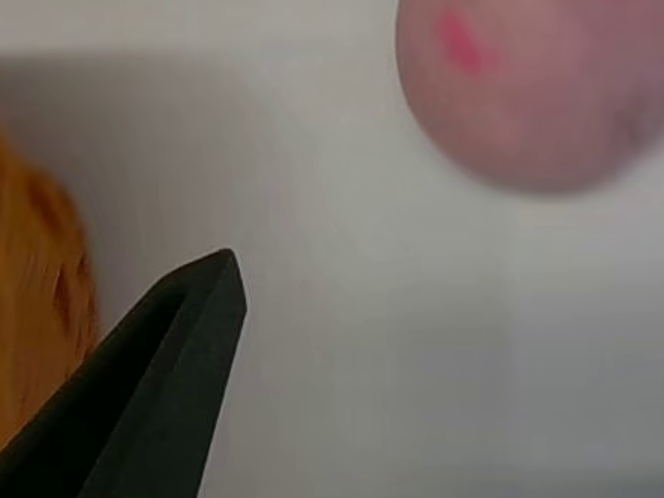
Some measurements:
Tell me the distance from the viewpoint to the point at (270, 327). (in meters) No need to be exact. about 0.26 m
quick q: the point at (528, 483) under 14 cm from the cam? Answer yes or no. no
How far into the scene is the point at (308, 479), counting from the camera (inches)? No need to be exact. about 10 in
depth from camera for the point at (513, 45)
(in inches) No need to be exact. about 9 in
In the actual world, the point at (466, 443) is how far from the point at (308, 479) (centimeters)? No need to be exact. about 4 cm
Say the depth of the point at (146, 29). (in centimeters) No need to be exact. about 27 cm
